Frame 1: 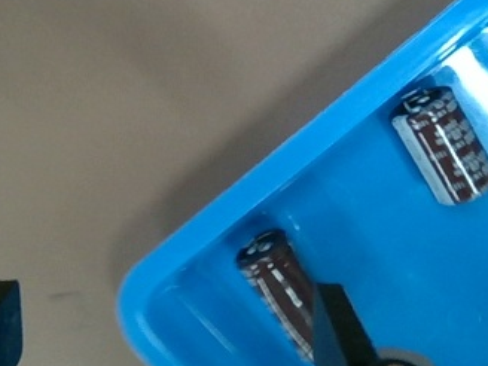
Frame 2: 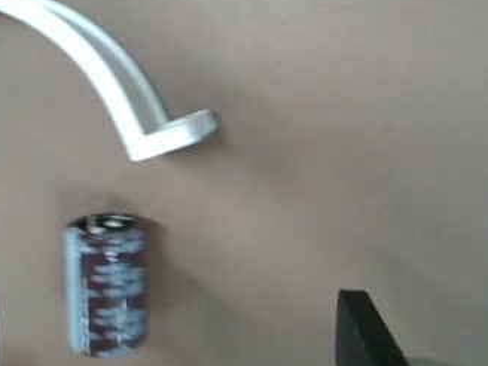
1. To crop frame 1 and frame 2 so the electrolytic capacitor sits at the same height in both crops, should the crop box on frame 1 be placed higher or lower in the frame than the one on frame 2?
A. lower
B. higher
B
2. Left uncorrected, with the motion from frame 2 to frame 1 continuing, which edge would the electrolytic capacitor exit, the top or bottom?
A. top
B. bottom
A
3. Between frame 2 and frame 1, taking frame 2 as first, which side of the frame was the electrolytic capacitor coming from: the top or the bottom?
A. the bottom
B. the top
A
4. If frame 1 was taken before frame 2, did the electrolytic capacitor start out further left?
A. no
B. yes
A
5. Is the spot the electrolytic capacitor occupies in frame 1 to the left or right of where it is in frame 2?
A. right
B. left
A
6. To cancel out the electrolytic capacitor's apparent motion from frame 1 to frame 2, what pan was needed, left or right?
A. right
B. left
B
